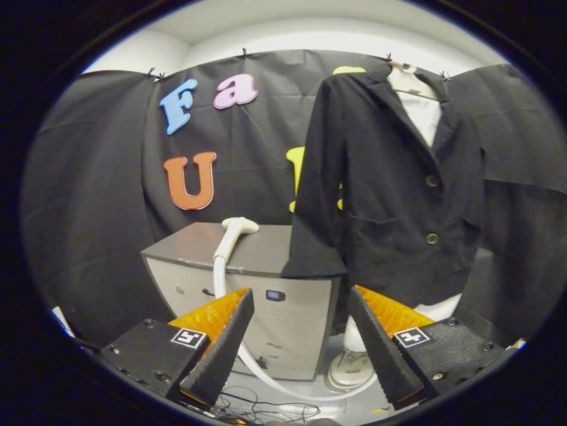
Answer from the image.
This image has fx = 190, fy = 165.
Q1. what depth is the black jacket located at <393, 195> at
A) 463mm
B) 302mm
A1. B

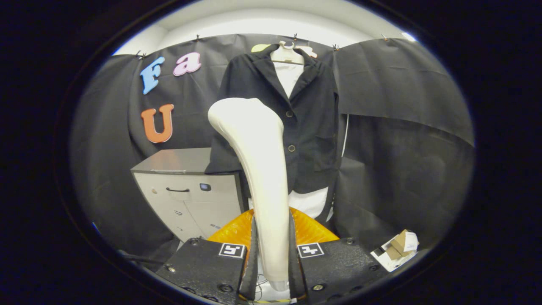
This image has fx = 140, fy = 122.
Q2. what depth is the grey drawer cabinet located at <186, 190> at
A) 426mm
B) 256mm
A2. A

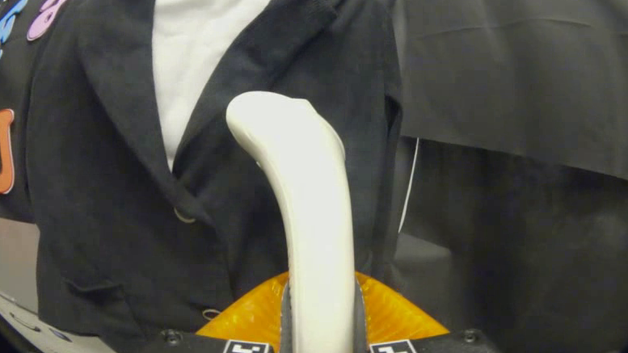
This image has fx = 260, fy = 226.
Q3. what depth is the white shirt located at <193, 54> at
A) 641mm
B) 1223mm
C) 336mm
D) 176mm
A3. D

